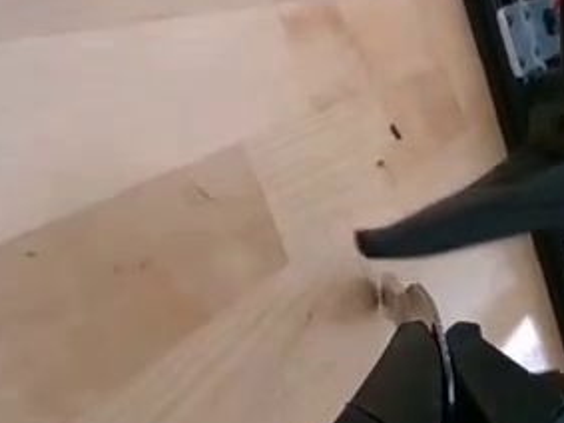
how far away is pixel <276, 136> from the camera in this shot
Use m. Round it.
0.26 m

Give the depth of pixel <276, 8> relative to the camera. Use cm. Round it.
27 cm

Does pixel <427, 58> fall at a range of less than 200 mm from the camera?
No

